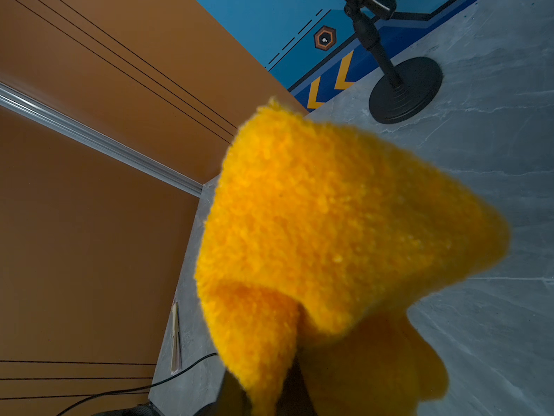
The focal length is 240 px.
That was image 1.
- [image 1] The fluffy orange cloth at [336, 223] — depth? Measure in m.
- around 0.060 m
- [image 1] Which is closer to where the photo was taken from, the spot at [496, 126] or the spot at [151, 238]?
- the spot at [496, 126]
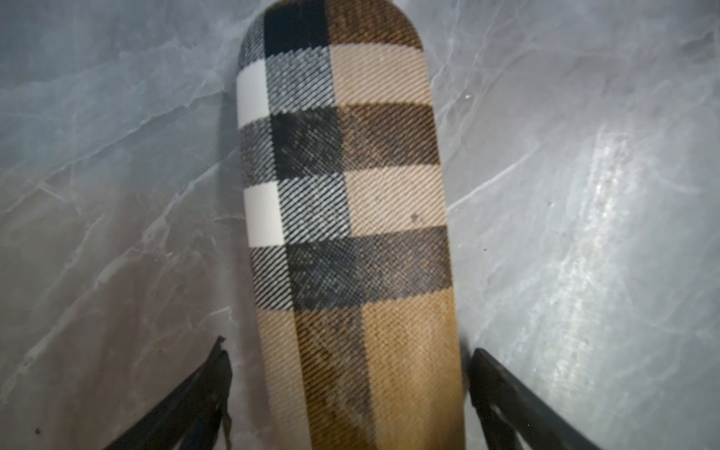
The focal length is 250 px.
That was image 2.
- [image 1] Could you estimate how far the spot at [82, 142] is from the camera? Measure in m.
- around 0.771 m
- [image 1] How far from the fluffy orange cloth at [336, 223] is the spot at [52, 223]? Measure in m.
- around 0.930 m
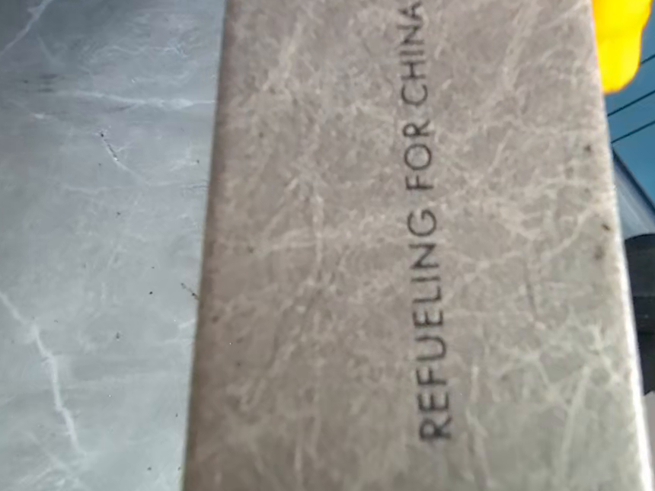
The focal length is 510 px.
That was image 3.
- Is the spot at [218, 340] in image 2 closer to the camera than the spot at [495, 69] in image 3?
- no
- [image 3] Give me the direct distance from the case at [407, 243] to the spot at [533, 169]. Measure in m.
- around 0.024 m
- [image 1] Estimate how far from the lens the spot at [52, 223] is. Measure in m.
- around 0.677 m
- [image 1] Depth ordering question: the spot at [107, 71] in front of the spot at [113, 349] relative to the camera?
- yes
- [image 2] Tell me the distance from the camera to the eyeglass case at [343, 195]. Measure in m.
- around 0.067 m
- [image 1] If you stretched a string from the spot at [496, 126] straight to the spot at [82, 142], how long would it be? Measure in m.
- around 1.058 m
